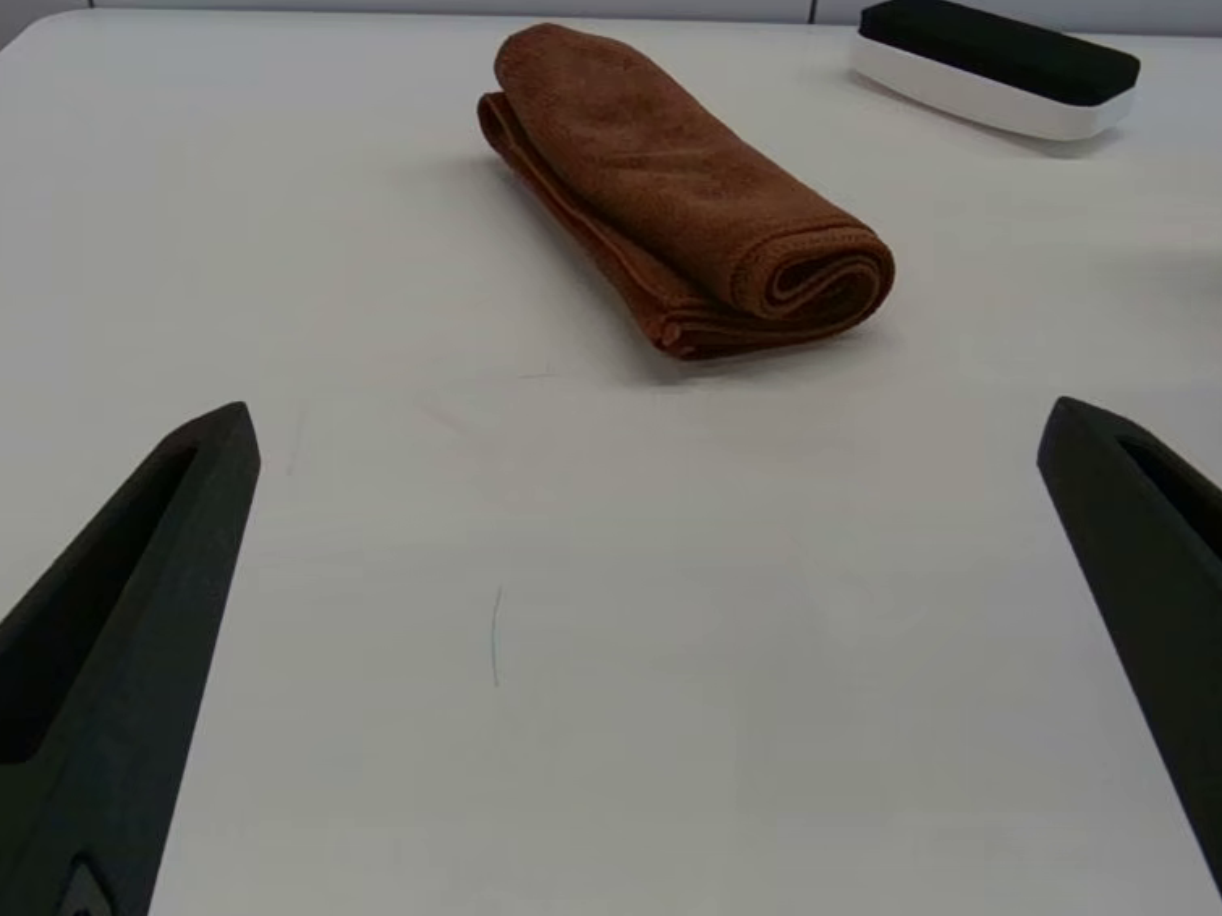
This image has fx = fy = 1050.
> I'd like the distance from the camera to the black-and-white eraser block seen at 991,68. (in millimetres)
Depth: 501mm.
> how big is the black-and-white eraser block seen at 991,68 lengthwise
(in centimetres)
13.8cm or so.
